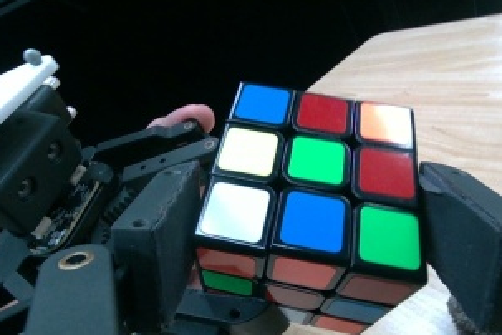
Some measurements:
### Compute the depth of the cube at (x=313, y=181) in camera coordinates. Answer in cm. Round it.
About 9 centimeters

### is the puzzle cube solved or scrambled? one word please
scrambled

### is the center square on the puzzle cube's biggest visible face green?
yes, the center square is green.

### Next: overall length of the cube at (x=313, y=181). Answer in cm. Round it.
About 8 centimeters

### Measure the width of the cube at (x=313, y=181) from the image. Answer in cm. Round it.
About 5 centimeters

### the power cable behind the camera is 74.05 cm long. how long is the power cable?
the power cable is 74.05 cm long.

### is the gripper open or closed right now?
it's closed around the colorful puzzle cube.

